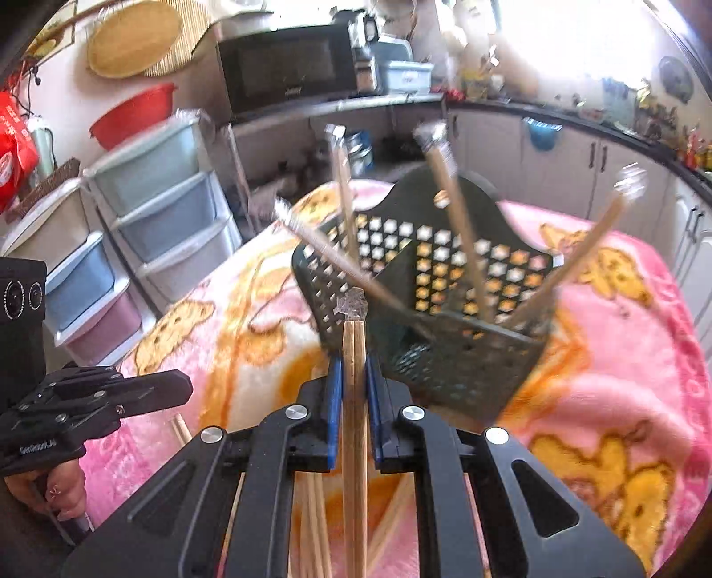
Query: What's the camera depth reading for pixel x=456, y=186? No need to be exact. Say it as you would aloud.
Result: one hundred fifty-seven millimetres
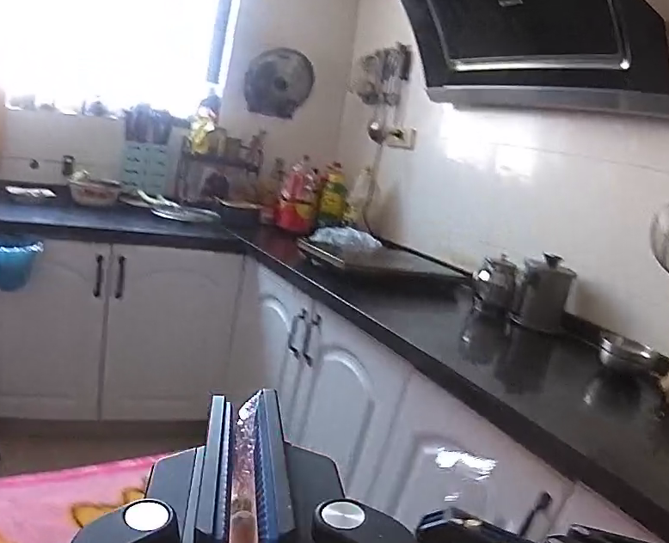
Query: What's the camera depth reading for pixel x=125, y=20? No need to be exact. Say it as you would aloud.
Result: one thousand eight hundred forty-eight millimetres
